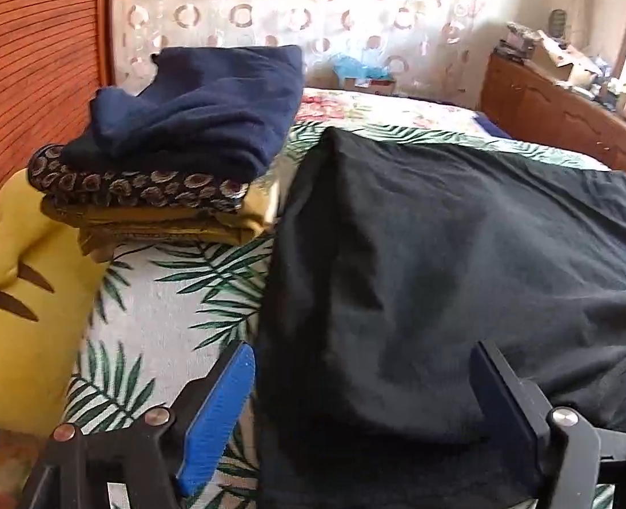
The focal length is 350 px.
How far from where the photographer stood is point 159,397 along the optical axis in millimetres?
154

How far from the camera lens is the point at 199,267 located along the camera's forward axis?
8.65 inches

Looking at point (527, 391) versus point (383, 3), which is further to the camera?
point (383, 3)

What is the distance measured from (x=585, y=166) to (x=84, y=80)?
4.085 ft

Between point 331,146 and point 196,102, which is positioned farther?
point 331,146

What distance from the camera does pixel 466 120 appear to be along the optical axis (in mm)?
1284

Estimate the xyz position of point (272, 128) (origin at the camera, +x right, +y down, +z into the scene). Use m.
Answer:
(-0.026, -0.077, 0.207)

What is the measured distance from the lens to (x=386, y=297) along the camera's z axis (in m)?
0.186

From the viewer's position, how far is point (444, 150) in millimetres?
351

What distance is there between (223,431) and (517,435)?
0.076 meters

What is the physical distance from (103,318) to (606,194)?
51.4 cm

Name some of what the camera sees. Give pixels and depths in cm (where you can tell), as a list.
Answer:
- yellow cushion (15,307)
- black garment (455,273): 20.6 cm
- palm-leaf bed cover (158,307): 19.5 cm

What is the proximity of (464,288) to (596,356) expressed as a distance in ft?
0.334

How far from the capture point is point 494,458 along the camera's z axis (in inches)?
4.93

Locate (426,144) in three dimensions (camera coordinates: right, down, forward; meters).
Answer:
(0.120, -0.120, 0.355)

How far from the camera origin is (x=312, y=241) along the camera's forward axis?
0.230m

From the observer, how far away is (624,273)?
22.7 cm

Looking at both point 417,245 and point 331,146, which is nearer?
point 417,245
